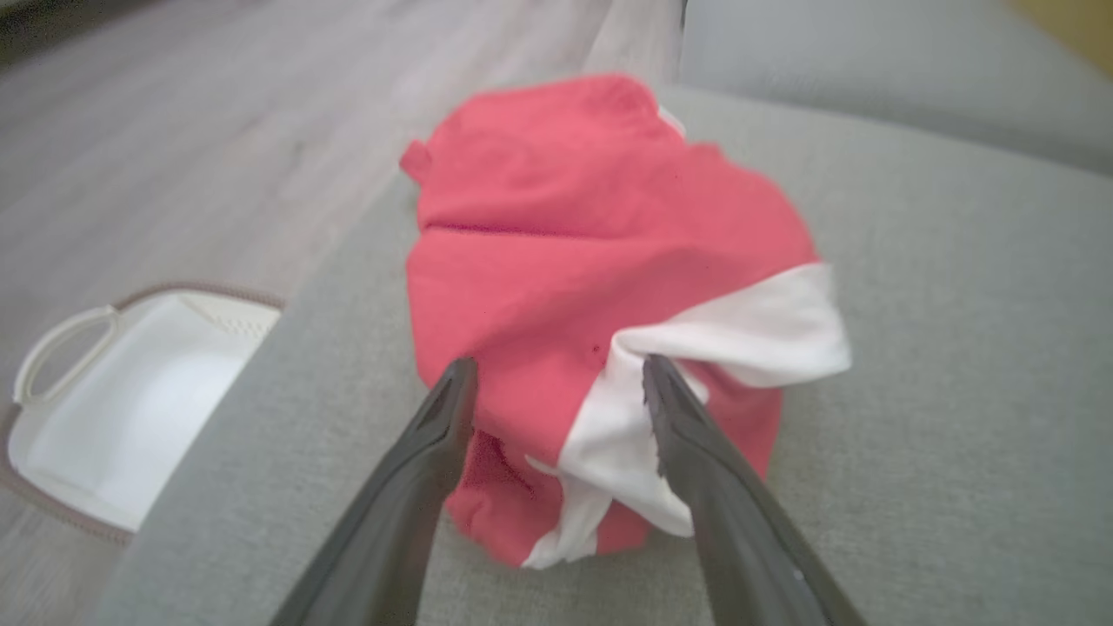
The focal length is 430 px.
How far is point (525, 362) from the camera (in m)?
0.111
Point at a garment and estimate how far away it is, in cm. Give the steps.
Position in the image: (592, 288)
Edges: (415, 351), (825, 264)
Size in the image = √((825 − 415)² + (351 − 264)²) = 419 px
True size ≈ 11.8 cm
Distance from the camera = focal length × true size ÷ size in the image = 430 × 11.8 ÷ 419 = 12.1 cm
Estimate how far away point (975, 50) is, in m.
0.466
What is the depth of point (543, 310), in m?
0.111
